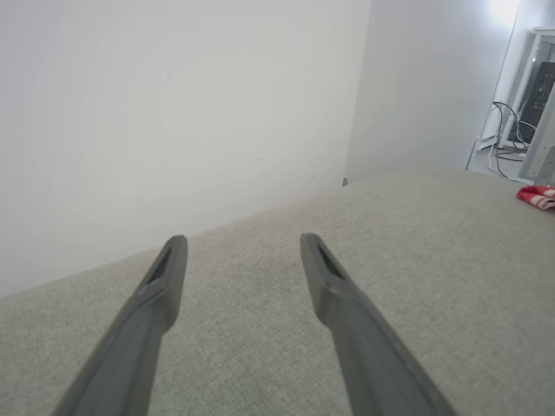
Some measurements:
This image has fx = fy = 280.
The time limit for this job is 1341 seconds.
How far back from the lens is the spot at 229,196? -> 0.505 metres.
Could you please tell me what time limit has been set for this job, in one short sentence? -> The time limit for this job is 1341 seconds.
What is the distance between the camera and the white wall seen at 108,115? -> 0.324 metres.
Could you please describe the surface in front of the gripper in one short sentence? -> It is a plain, greyish, finely speckled surface that meets a pale wall.
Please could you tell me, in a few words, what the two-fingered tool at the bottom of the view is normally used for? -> Grasping and holding objects
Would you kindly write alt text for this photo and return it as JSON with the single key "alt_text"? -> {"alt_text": "Two dark gripper fingers over a bare grey surface beside a pale wall, with a patterned item and some cables at the right."}
Between the spot at 344,327 and the white wall seen at 108,115, what's the distance? -> 0.363 metres.
